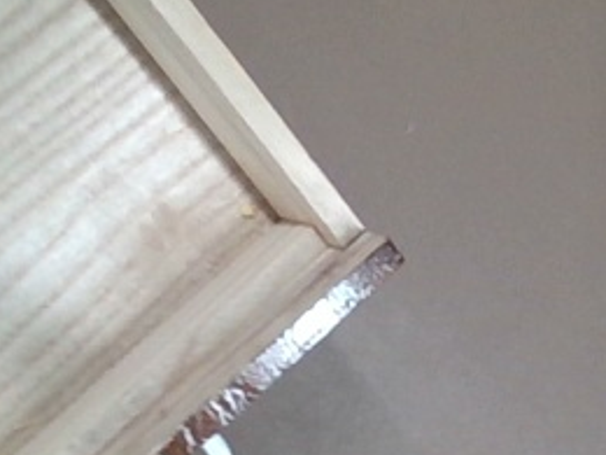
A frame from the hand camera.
the tray at column 54, row 190 camera range: 31.4 centimetres
distance from camera to the point at column 371, row 199: 47.2 centimetres
straight-line distance the point at column 294, row 157 to the tray at column 54, row 190: 8.7 centimetres
the point at column 192, row 348 to the point at column 497, row 451 dist: 26.0 centimetres
depth gap the point at column 346, row 351 vs the point at column 192, row 348: 17.5 centimetres
the point at column 294, row 157 or the point at column 376, row 358 in front: the point at column 294, row 157
range to the point at column 497, row 451: 49.2 centimetres
the point at column 499, row 318 depth from viewpoint: 49.1 centimetres
